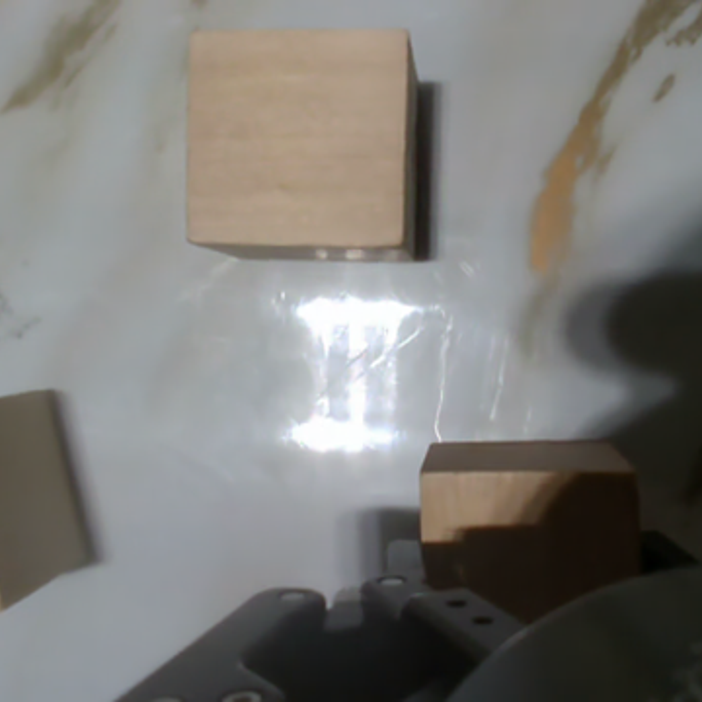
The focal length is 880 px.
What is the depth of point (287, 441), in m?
0.250
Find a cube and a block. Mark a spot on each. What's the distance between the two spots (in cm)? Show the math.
Cube: at (529, 515), depth ~ 18.9 cm
Block: at (299, 166), depth ~ 19.9 cm
Offset across the image ~ 9.2 cm
Depth offset = 19.9 - 18.9 = 1.0 cm
Straight-line distance = sqrt(offset across the image**2 + depth offset**2) = sqrt(9.2**2 + 1.0**2) = 9.3 cm
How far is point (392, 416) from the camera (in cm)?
24.7
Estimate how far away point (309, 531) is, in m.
0.250
